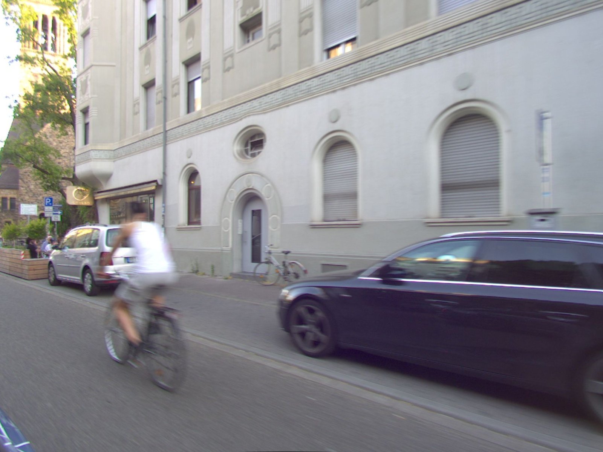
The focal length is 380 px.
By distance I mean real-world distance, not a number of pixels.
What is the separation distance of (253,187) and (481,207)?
19.8 feet

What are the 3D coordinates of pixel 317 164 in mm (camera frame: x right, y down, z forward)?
(407, -1506, 9381)

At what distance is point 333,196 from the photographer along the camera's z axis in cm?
923

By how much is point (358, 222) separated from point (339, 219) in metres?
0.83

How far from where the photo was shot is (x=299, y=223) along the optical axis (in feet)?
31.4

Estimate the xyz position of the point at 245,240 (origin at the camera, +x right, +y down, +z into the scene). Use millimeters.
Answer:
(-1686, 407, 11335)

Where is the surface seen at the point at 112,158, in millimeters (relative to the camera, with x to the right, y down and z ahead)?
(-8691, -3023, 16986)

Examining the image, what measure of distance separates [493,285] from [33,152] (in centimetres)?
3589

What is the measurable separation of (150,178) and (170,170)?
153 cm

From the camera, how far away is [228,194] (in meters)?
11.4

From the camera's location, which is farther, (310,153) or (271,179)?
(271,179)

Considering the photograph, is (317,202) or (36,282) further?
(36,282)

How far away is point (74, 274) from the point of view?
8.94 m

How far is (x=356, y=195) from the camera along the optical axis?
28.9 ft

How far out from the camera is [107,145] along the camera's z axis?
16907 millimetres

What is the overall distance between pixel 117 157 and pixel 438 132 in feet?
47.4

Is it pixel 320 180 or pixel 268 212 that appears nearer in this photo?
pixel 320 180

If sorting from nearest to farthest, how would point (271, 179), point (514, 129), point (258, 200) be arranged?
point (514, 129)
point (271, 179)
point (258, 200)

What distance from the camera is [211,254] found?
11.8 m

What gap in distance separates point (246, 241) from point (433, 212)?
5823 mm

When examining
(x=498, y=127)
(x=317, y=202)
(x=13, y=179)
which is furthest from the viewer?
(x=13, y=179)

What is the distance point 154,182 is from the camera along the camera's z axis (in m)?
14.4

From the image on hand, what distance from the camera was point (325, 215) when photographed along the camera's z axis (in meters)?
9.42
